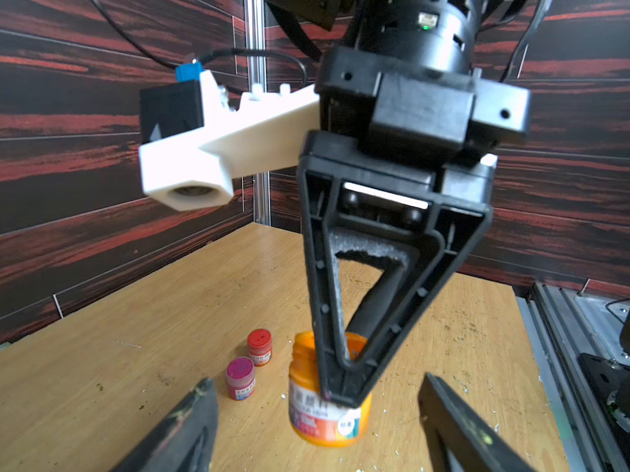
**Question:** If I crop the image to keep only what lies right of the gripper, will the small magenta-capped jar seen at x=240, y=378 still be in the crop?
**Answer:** no

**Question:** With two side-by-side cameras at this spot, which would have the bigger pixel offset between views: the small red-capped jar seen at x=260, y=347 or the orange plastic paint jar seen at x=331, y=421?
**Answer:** the orange plastic paint jar

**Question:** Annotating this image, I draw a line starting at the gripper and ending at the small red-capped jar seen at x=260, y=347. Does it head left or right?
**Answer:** left

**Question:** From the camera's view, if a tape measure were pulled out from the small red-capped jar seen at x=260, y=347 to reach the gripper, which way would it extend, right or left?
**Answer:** right

